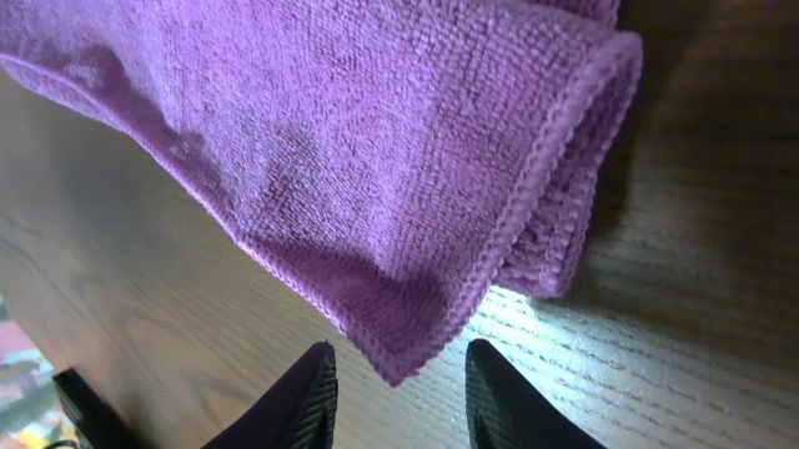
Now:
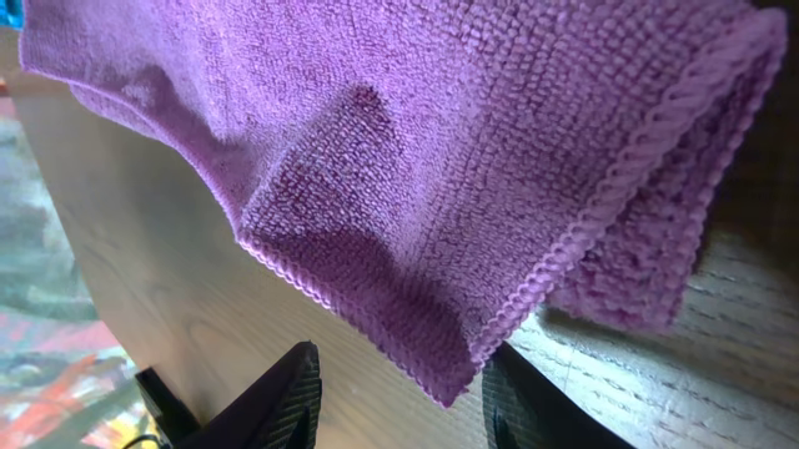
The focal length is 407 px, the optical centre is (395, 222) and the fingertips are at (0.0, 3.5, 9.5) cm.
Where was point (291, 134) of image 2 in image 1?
[254, 131]
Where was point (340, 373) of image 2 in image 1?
[281, 356]
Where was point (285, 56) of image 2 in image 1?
[250, 53]
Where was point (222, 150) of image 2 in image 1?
[178, 137]
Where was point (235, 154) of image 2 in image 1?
[193, 142]
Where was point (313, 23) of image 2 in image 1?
[274, 26]
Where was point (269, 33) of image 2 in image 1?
[238, 30]
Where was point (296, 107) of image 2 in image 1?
[254, 103]
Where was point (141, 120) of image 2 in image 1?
[85, 100]
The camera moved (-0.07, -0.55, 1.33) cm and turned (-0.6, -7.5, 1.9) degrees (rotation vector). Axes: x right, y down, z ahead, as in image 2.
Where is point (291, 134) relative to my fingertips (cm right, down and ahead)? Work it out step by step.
In image 1: (254, 131)
Lens distortion: small, but the parallax is too slight for a reliable depth
Depth by eye ≈ 11.7 cm
Right of the camera = (x - centre x) · depth / focal length = (291 - 395) · 11.7 / 407 = -3.0 cm
Down from the camera = (y - centre y) · depth / focal length = (134 - 222) · 11.7 / 407 = -2.5 cm
From the fingertips = (right, down, depth) - fingertips = (-3.0, -2.5, 11.7) - (0.0, 3.5, 9.5) = (-3.0, -6.0, 2.2) cm
Between the fingers? no
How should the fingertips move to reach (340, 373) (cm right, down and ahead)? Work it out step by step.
In image 1: (281, 356)
Lens distortion: small
Without the rotation = (281, 356) rotated by (0.6, 7.5, -1.9) degrees = (341, 351)
Parallax in y = 351 - 373 = -22 px
Pixels from centre = 351 - 222 = 129 px
Depth = (focal length · move down - pixels from centre · move ahead) / parallax = (407 · (-0.55) - 129 · 1.33) / (-22) = (-223.85 - 171.57) / (-22) = -395.42 / (-22) = 18.0 cm
Right of the camera = (x - centre x) · depth / focal length = (340 - 395) · 18.0 / 407 = -2.4 cm
Down from the camera = (y - centre y) · depth / focal length = (373 - 222) · 18.0 / 407 = 6.7 cm
From the fingertips = (right, down, depth) - fingertips = (-2.4, 6.7, 18.0) - (0.0, 3.5, 9.5) = (-2.4, 3.2, 8.5) cm
Between the fingers? no
